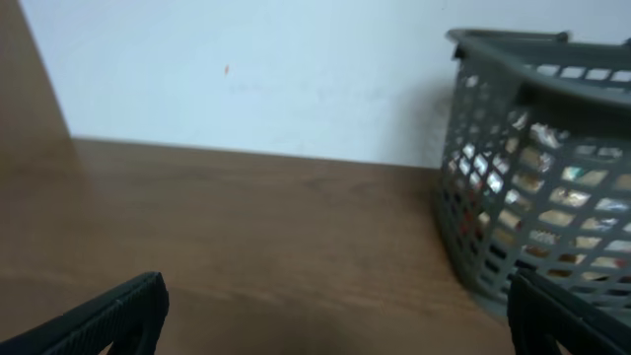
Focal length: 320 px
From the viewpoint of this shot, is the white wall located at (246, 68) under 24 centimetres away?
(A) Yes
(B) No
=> B
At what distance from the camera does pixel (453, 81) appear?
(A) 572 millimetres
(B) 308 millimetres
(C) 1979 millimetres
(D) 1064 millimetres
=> A
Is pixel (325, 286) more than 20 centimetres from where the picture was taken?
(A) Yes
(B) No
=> A
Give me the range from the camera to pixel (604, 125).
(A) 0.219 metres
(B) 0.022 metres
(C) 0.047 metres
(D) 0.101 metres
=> A
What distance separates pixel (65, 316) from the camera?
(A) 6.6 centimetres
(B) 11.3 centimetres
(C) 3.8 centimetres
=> A
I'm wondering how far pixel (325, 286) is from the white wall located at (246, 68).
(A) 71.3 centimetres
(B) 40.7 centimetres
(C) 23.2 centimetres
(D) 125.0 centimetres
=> B
